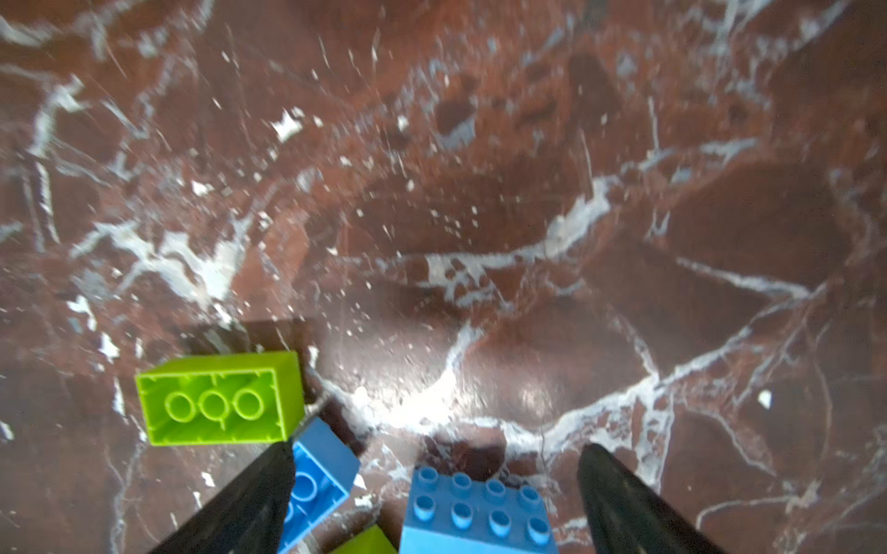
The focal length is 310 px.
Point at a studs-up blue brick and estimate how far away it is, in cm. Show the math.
Pixel: (466, 516)
Opposite edges: (407, 510), (545, 510)
Apparent span = 545 - 407 = 138 px
Actual span ~ 6.2 cm
Depth = focal length * actual span / apparent span = 310 * 6.2 / 138 = 13.9 cm
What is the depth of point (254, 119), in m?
0.139
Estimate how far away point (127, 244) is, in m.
0.152
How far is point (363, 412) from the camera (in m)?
0.155
